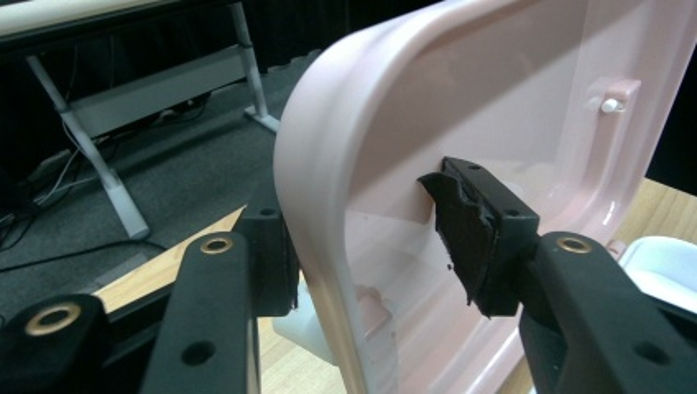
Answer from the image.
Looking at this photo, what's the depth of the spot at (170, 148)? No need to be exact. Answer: 1.7 metres
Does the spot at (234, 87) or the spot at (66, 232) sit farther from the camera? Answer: the spot at (234, 87)
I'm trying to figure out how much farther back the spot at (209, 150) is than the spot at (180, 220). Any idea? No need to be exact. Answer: 0.3 metres
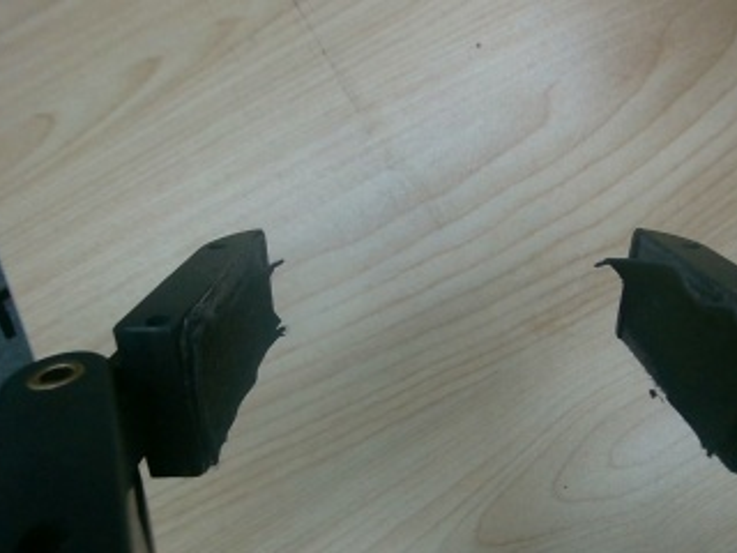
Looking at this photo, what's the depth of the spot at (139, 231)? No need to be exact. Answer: 0.2 metres
